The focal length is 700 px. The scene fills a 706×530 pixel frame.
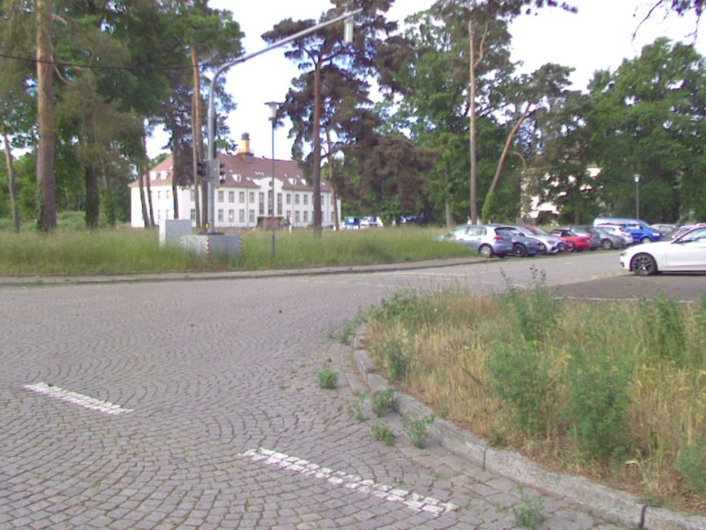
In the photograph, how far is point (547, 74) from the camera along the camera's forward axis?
7854 cm

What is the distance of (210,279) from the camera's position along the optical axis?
66.2ft

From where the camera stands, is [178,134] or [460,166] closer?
[178,134]

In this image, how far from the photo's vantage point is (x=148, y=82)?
3360 cm

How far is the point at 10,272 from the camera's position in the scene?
1989 centimetres

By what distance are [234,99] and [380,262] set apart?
39753 millimetres

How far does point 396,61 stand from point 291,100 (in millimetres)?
6166

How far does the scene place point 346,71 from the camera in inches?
1540

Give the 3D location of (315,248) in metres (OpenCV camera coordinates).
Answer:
(-1.29, -0.59, 24.63)

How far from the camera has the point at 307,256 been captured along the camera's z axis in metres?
24.5

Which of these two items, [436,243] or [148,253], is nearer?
[148,253]

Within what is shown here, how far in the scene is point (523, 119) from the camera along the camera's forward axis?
78695mm

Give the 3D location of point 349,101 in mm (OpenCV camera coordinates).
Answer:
(-146, -7984, 34653)

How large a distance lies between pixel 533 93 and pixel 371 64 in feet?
147

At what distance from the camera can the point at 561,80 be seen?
7679 centimetres

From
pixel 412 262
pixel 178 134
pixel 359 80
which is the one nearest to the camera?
pixel 412 262

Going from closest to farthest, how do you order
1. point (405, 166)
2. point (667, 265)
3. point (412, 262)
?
point (667, 265), point (412, 262), point (405, 166)

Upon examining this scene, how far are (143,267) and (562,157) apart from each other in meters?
65.9

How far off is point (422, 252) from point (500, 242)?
493cm

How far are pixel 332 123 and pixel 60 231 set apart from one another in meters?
15.3

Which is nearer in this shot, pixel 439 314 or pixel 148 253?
pixel 439 314

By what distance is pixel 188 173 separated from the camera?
74376 millimetres

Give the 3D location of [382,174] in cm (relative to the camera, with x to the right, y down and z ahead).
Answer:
(141, -419, 3315)
